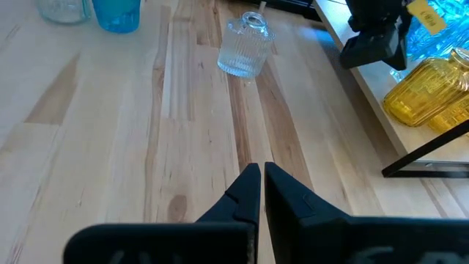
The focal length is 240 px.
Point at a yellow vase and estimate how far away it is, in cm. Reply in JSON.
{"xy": [432, 88], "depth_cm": 29.0}
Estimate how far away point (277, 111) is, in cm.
33.7
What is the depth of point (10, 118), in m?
0.23
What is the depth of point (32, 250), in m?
0.17
